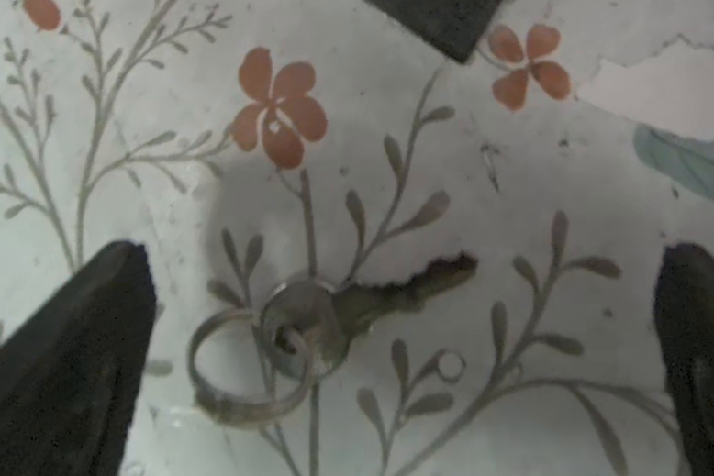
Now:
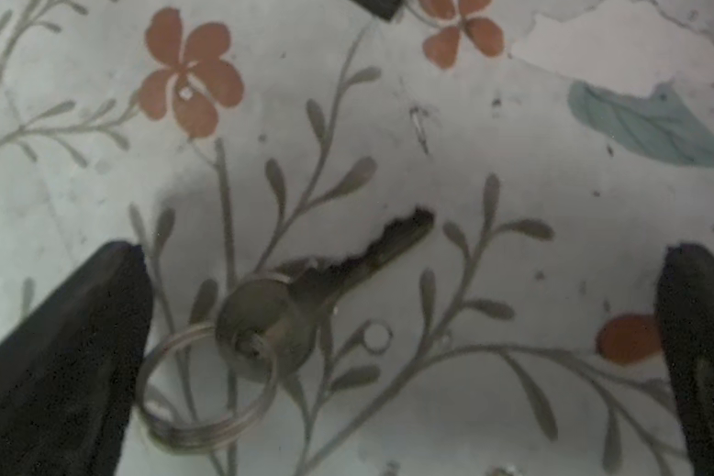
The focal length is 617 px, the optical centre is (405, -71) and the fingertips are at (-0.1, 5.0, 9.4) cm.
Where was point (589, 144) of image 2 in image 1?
[654, 185]
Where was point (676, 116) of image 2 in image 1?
out of view
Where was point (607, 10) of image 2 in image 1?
[670, 56]
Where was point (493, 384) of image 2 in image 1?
[562, 418]
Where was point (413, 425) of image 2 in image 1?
[484, 454]
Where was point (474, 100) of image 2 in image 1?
[542, 140]
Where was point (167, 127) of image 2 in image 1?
[257, 157]
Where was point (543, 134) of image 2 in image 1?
[609, 174]
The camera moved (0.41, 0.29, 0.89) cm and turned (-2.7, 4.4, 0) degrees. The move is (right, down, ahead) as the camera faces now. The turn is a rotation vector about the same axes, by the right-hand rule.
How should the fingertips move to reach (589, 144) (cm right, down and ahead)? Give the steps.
Match in image 1: (654, 185)
Lens distortion: small
Without the rotation = (654, 185) rotated by (2.7, -4.4, 0) degrees = (597, 145)
Disparity in x = 597 − 589 = 8 px, too small to triangulate
Depth ≈ 10.0 cm
Right of the camera ≈ 3.0 cm
Down from the camera ≈ 3.3 cm
Offset = (right, down, depth) − fingertips = (3.0, 3.3, 10.0) − (-0.1, 5.0, 9.4) = (3.1, -1.7, 0.6) cm
Is that point where the fingertips would close? maybe
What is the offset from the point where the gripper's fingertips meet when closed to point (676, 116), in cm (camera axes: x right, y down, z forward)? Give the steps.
Match in image 1: out of view, so can't triangulate
Depth ≈ 10.0 cm
Right of the camera = (x − centre x) × depth ÷ focal length = (676 − 405) × 10.0 ÷ 617 = 4.4 cm
Down from the camera = (y − centre y) × depth ÷ focal length = (116 − (-71)) × 10.0 ÷ 617 = 3.0 cm
Offset = (right, down, depth) − fingertips = (4.4, 3.0, 10.0) − (-0.1, 5.0, 9.4) = (4.5, -2.0, 0.6) cm
Is that point where the fingertips would close? maybe
